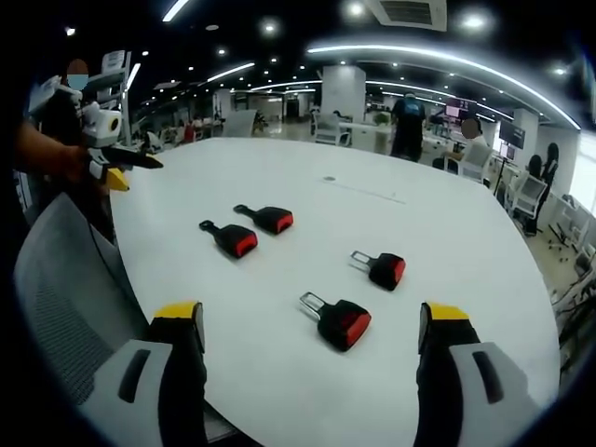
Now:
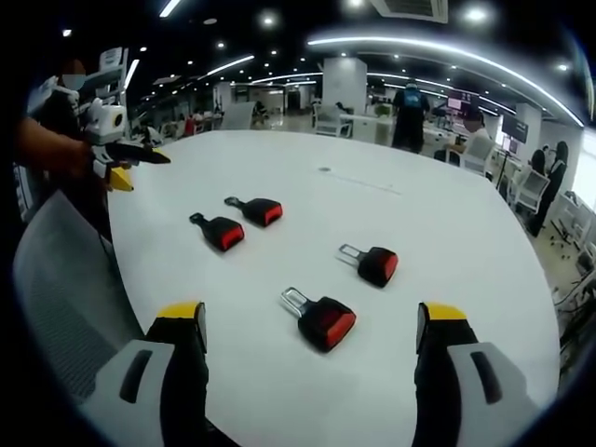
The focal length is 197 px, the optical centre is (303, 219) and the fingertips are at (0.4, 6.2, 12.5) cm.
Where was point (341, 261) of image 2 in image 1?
[352, 267]
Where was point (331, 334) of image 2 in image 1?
[350, 334]
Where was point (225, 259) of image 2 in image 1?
[240, 266]
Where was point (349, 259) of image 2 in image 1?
[360, 265]
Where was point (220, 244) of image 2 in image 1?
[234, 251]
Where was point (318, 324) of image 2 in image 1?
[338, 325]
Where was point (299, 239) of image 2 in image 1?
[311, 247]
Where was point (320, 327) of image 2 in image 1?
[340, 328]
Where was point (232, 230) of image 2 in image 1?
[245, 238]
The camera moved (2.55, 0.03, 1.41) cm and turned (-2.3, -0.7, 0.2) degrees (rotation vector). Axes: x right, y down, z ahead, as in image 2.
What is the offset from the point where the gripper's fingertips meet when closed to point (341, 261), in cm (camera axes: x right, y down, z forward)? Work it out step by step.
Same point in image 1: (352, 267)
Lens distortion: too large to triangulate
Estimated depth ≈ 30.2 cm
Right of the camera = (x - centre x) * depth / focal length = (341 - 303) * 30.2 / 197 = 5.8 cm
Down from the camera = (y - centre y) * depth / focal length = (261 - 219) * 30.2 / 197 = 6.4 cm
From the fingertips = (right, down, depth) - fingertips = (5.8, 6.4, 30.2) - (0.4, 6.2, 12.5) = (5.4, 0.2, 17.7) cm
Between the fingers? no
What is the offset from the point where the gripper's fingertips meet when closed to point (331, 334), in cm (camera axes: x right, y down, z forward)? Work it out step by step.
Same point in image 1: (350, 334)
Lens distortion: too large to triangulate
Estimated depth ≈ 17.3 cm
Right of the camera ≈ 2.8 cm
Down from the camera ≈ 11.6 cm
From the fingertips = (right, down, depth) - fingertips = (2.8, 11.6, 17.3) - (0.4, 6.2, 12.5) = (2.4, 5.4, 4.8) cm
Between the fingers? no
